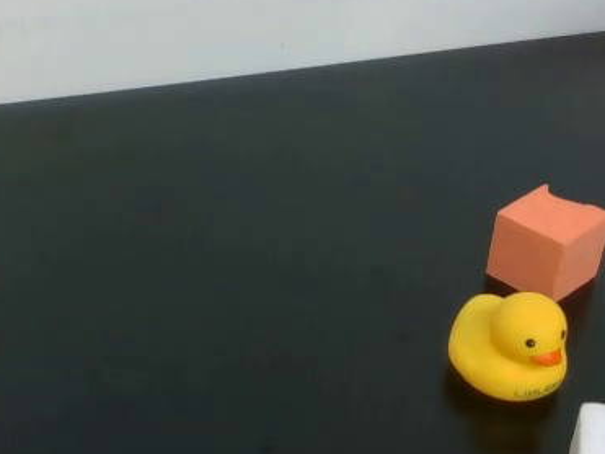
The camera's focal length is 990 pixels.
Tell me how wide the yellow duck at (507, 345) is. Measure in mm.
The yellow duck at (507, 345): about 51 millimeters.
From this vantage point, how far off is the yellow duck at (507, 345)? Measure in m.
0.437 meters, roughly.
